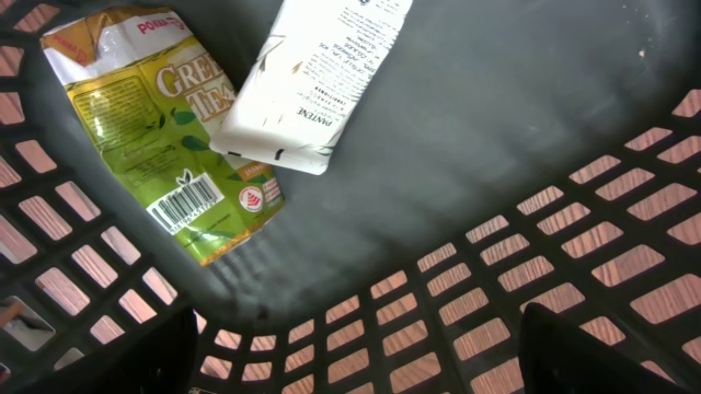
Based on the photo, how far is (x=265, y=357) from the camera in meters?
0.238

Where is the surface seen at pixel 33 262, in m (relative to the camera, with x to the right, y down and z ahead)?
(-0.155, 0.031, 0.172)

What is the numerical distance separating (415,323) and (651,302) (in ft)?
0.345

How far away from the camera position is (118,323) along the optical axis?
19.4 centimetres

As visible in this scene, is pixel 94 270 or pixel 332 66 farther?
pixel 94 270

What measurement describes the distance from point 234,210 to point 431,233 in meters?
0.130

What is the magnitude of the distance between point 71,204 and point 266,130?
126 millimetres

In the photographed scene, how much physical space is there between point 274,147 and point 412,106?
0.090m

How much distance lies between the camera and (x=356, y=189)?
240 millimetres

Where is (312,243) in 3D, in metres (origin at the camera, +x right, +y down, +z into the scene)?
(-0.027, 0.032, 0.252)

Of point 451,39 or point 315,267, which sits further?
point 315,267

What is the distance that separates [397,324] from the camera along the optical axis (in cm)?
20.4

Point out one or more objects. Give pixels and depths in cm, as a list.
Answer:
- white sachet (312, 82): 17.4 cm
- green tea packet (164, 142): 18.7 cm

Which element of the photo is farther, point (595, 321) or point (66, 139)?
point (66, 139)

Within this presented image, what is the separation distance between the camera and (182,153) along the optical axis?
0.190 m

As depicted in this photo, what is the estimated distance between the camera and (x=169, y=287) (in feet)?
0.773

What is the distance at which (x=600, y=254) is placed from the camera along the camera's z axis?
0.547ft

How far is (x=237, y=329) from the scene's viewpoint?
25.5cm
